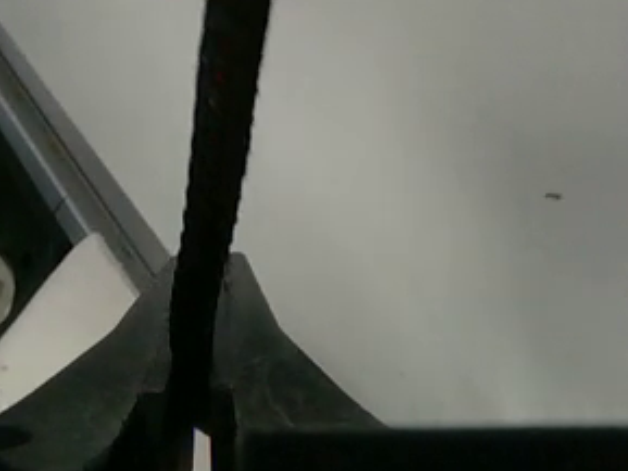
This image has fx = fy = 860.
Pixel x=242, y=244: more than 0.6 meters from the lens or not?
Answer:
Nope.
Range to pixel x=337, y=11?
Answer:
~0.273 meters.
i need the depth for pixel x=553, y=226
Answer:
~0.228 meters.
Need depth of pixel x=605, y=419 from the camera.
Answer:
~0.216 meters.
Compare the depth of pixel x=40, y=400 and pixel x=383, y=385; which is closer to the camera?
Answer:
Pixel x=40, y=400.
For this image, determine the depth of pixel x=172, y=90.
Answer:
~0.306 meters.
